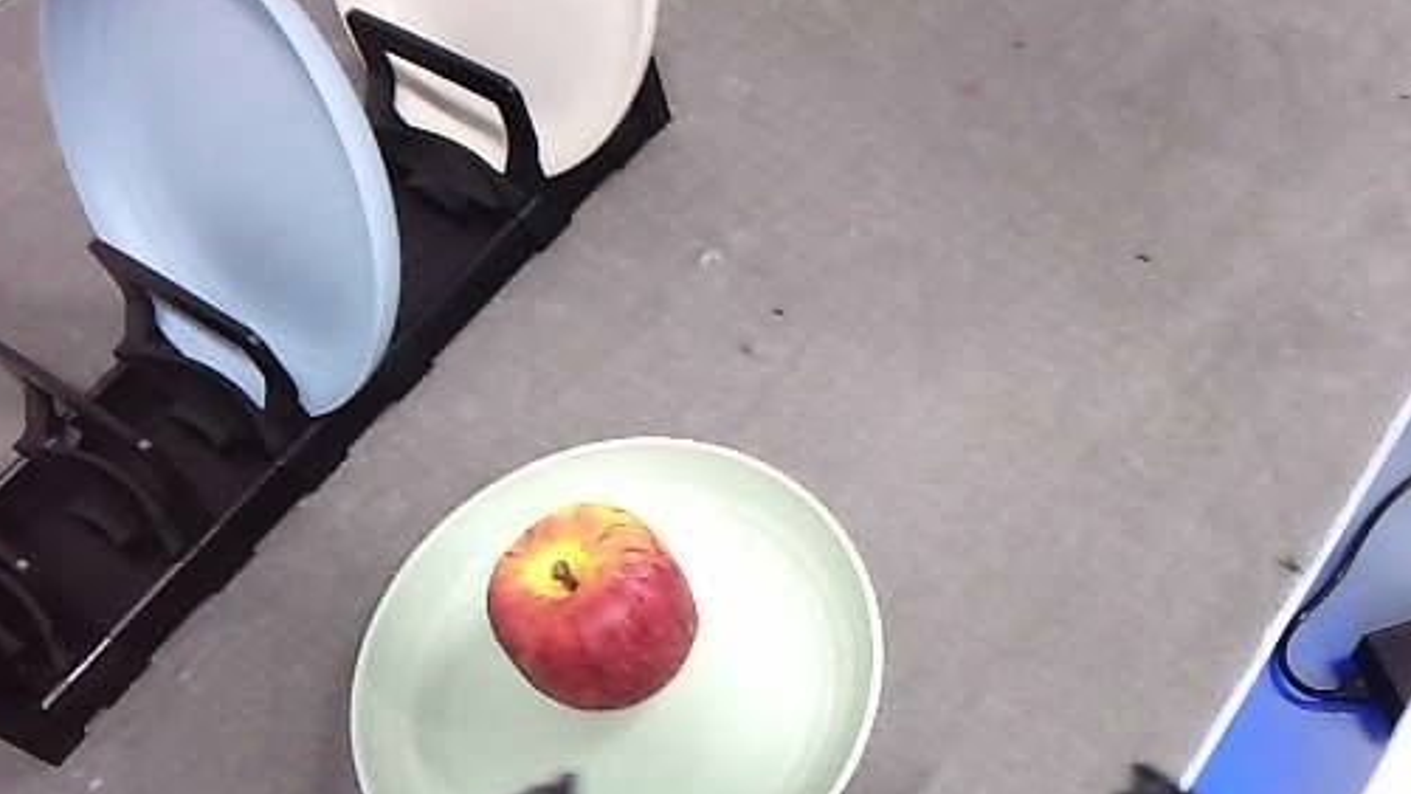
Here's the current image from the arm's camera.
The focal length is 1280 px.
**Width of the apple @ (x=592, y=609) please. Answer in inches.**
Approximately 2.7 in.

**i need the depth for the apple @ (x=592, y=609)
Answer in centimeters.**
I'd say 45.1 cm.

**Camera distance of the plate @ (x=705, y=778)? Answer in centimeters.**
Depth: 47.9 cm.

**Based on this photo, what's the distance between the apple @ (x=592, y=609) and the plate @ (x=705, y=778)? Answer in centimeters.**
Just about 7.9 cm.

